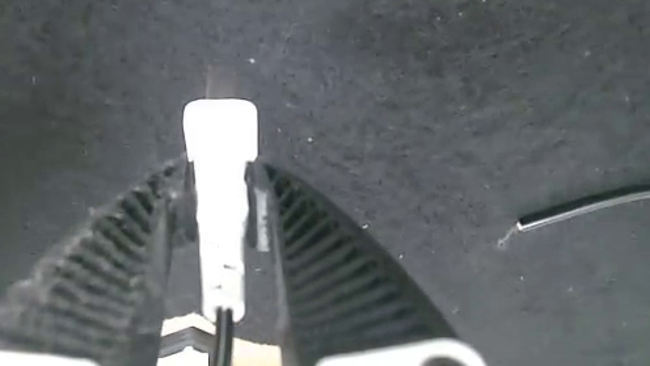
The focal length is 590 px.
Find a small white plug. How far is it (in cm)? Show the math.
Location: (222, 126)
Edges: (220, 100), (220, 307)
Apparent size = 307 − 100 = 207 px
Physical size ≈ 4.6 cm
Distance from the camera = focal length × physical size ÷ apparent size = 590 × 4.6 ÷ 207 = 13.1 cm
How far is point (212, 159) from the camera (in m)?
0.126
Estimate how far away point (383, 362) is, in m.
0.077
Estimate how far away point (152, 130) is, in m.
0.190
